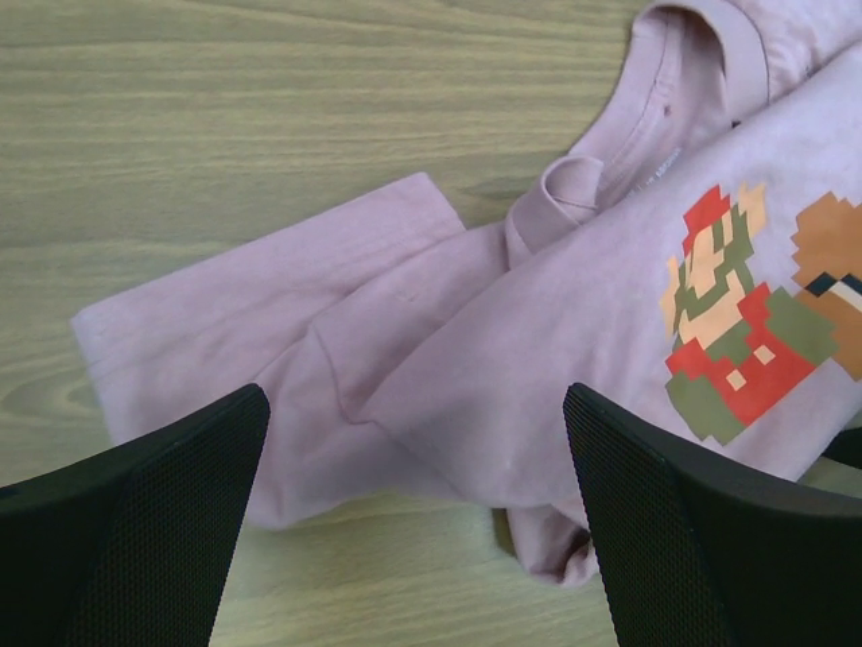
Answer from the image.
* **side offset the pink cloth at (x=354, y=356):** Left 2.7 cm.
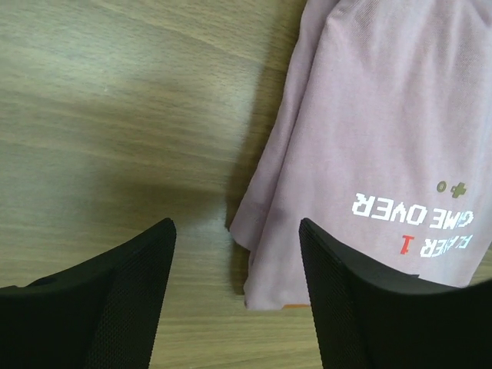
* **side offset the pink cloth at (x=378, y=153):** Right 8.1 cm.
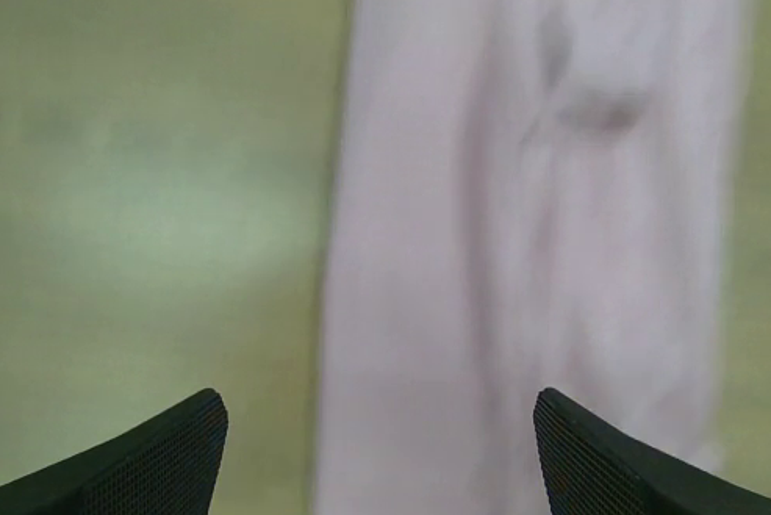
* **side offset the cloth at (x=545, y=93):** Right 7.8 cm.
